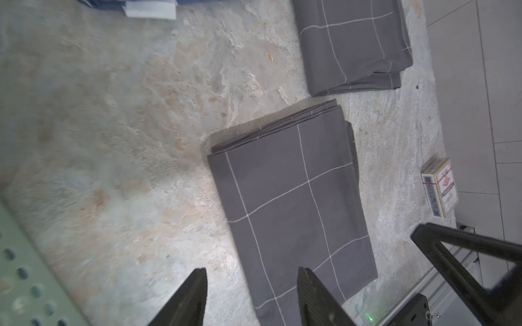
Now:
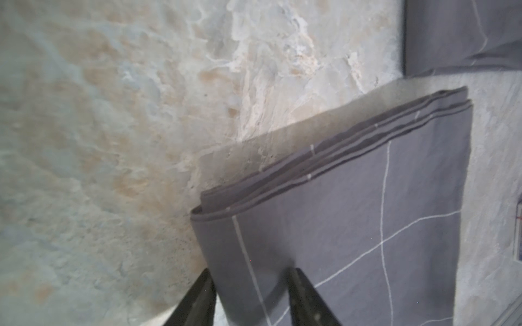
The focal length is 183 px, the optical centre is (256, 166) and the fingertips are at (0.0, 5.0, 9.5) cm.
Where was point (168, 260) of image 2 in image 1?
[196, 183]
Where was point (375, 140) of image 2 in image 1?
[289, 123]
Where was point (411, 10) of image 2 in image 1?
[309, 65]
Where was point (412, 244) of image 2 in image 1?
[329, 185]
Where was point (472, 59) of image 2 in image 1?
[348, 85]
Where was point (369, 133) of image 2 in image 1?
[287, 121]
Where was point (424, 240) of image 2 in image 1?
[336, 182]
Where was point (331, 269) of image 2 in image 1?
[279, 191]
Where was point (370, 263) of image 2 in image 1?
[303, 193]
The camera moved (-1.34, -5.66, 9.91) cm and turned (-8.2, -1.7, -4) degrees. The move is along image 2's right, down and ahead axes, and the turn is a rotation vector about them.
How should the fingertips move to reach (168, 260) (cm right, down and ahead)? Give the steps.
Match in image 1: (196, 183)
Lens distortion: small
With the camera's turn undone = (196, 183) rotated by (8.2, 1.7, 4) degrees = (202, 153)
Parallax in y = 153 − 260 = -107 px
Pixels from centre = 153 − 166 = -13 px
Depth = (focal length × move down − pixels from centre × move ahead) / parallax = (183 × (-5.66) − (-13) × 9.91) / (-107) = (-1035.78 − (-128.83)) / (-107) = -906.95 / (-107) = 8.5 cm
Right of the camera ≈ -4.1 cm
Down from the camera ≈ 4.1 cm
From the fingertips = (right, down, depth) − fingertips = (-4.1, 4.1, 8.5) − (0.0, 5.0, 9.5) = (-4.1, -0.9, -1.0) cm
Between the fingers? maybe
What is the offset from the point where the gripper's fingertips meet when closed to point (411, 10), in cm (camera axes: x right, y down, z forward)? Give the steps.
Match in image 1: (309, 65)
Lens distortion: small
With the camera's turn undone = (309, 65) rotated by (8.2, 1.7, 4) degrees = (329, 31)
Parallax in x = 329 − 411 = -82 px
Pixels from centre = 329 − 256 = 73 px
Depth = (focal length × move right − pixels from centre × move ahead) / parallax = (183 × (-1.34) − 73 × 9.91) / (-82) = (-245.22 − 723.43) / (-82) = -968.65 / (-82) = 11.8 cm
Right of the camera ≈ 10.0 cm
Down from the camera ≈ -9.5 cm
From the fingertips = (right, down, depth) − fingertips = (10.0, -9.5, 11.8) − (0.0, 5.0, 9.5) = (10.0, -14.5, 2.3) cm
Between the fingers? no
